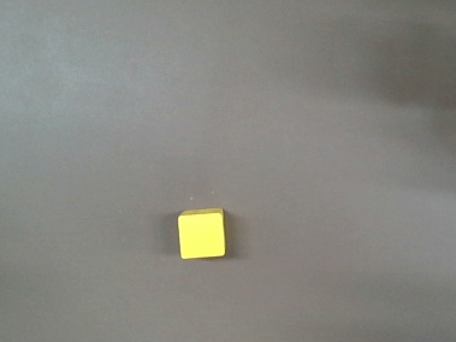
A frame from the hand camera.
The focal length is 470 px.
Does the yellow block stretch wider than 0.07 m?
No
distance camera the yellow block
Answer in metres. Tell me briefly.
It's roughly 0.526 m from the lens.
